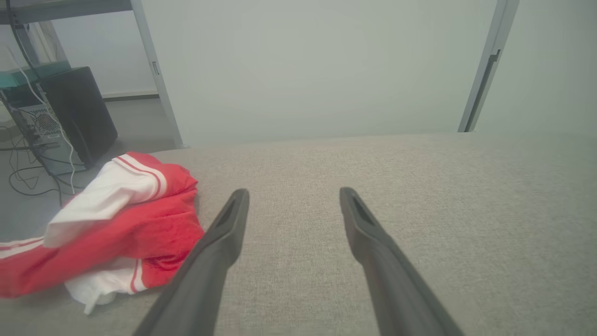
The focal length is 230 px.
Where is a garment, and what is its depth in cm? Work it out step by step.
Location: (121, 237)
Edges: (69, 201), (138, 291)
Size in pixels = sqrt((138 - 69)^2 + (291 - 201)^2) = 113 px
Real size: about 9.3 cm
Depth = focal length * real size / size in pixels = 230 * 9.3 / 113 = 18.9 cm
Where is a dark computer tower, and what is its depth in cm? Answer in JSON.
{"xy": [67, 89], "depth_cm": 89.2}
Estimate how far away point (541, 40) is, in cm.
60.2
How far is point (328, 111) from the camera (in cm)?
71.2
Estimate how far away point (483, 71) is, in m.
0.645
